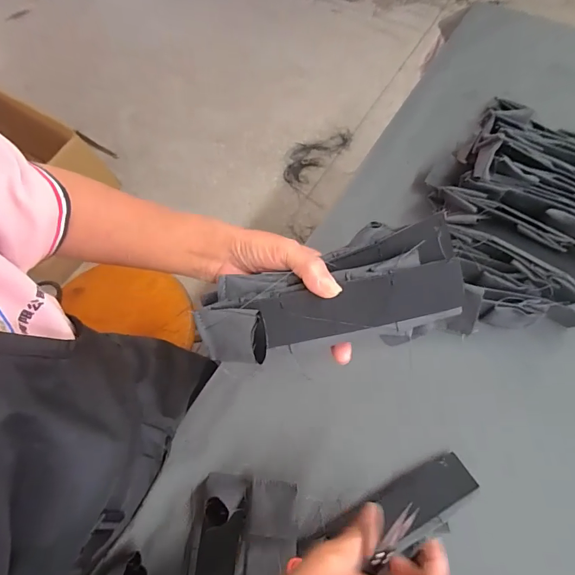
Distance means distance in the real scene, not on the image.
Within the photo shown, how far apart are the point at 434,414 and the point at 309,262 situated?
0.258 metres

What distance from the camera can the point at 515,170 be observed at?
17.98 inches

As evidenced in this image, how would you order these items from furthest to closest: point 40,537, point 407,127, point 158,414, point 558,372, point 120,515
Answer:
point 407,127 > point 558,372 > point 158,414 > point 120,515 > point 40,537

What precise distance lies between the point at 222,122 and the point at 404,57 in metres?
0.993

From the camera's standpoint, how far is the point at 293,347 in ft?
1.425

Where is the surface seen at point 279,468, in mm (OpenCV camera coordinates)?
(-8, 190, 409)

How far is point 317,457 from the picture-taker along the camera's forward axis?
1.344 ft

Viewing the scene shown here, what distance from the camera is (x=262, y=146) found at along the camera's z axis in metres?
1.799

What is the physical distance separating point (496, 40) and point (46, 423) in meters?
0.826

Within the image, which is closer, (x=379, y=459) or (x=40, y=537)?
(x=40, y=537)

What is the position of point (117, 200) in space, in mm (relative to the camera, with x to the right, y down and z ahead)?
(-139, -71, 325)

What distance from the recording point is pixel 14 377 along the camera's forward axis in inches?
7.40

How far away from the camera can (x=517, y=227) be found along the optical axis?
0.453 metres

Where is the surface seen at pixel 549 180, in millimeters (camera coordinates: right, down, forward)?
(295, -120, 454)

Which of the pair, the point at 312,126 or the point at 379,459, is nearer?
the point at 379,459

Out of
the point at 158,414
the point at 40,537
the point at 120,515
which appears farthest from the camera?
the point at 158,414

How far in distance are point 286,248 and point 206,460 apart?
263 mm

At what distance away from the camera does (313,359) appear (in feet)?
1.423

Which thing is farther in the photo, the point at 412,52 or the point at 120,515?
the point at 412,52

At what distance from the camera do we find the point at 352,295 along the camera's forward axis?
28.1 centimetres

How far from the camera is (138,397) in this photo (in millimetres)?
381

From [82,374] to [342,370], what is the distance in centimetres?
26.5

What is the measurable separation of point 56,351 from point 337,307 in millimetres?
179
